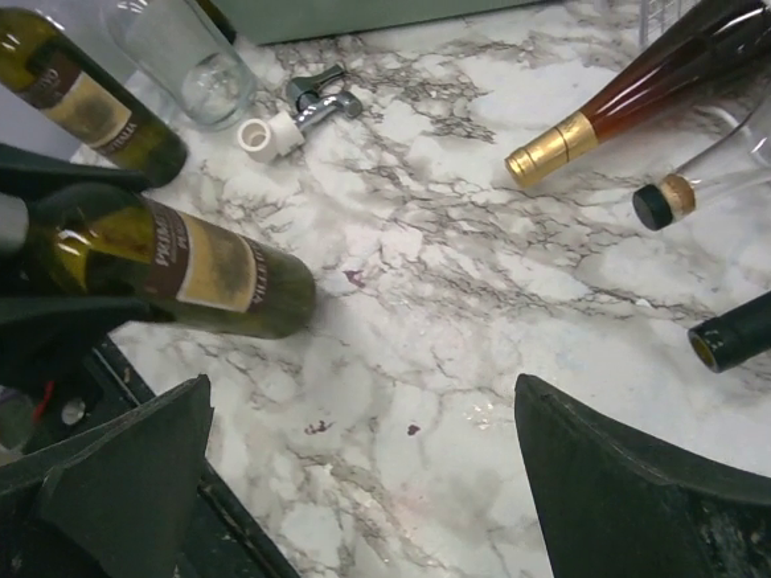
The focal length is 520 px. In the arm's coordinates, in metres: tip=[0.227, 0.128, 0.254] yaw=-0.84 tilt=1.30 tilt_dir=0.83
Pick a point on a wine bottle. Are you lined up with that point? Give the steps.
Wine bottle: pixel (95, 238)
Spot straight below the gripper: (506, 479)
Gap right in the image ≈ -0.154 m
Gap up in the image ≈ 0.101 m
Image right, in the arm's axes = (cos(yaw), sin(yaw)) = (cos(-0.84), sin(-0.84)) = (0.667, -0.745)
Image up, in the arm's axes = (-sin(yaw), cos(yaw)) = (0.745, 0.667)
Move = gap right × image right + gap up × image up = -0.154 × (0.667, -0.745) + 0.101 × (0.745, 0.667) = (-0.027, 0.182) m
Goal = tip + move = (0.227, 0.128) + (-0.027, 0.182) = (0.200, 0.310) m
Distance to move = √((-0.027)² + 0.182²) = 0.184 m
Lined up (within 0.02 m)? 0.184 ≥ 0.02, so no
